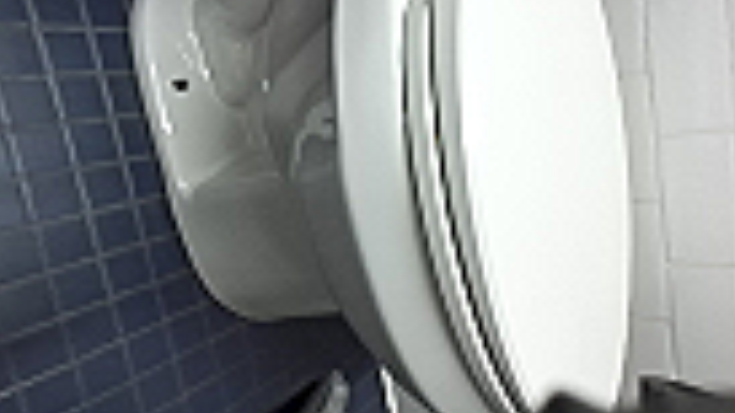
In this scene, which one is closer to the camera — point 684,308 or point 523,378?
point 523,378

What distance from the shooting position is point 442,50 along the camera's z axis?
296 mm

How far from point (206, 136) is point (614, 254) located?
1.707ft

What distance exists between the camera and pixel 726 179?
0.514 metres

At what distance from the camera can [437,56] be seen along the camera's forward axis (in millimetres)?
297

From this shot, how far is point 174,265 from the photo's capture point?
64.4 cm

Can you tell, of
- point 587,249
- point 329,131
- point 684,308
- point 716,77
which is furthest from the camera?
point 684,308

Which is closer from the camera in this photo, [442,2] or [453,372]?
[442,2]

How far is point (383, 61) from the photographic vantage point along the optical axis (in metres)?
0.307

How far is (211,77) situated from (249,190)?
189mm

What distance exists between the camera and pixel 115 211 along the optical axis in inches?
23.49

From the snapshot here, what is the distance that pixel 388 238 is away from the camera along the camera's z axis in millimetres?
323

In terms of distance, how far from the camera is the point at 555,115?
38.2 centimetres

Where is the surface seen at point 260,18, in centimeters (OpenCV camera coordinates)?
(-13.6, -24.1, 62.4)

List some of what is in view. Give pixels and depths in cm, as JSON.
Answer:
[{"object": "glossy white ceramic toilet", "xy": [222, 195], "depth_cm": 60.8}, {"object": "smooth white oval plastic lid", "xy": [528, 168], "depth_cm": 33.9}]

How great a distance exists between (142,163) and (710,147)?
0.678 metres

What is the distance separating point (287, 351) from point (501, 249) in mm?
547

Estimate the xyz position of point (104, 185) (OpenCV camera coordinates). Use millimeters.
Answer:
(-311, -26, 590)
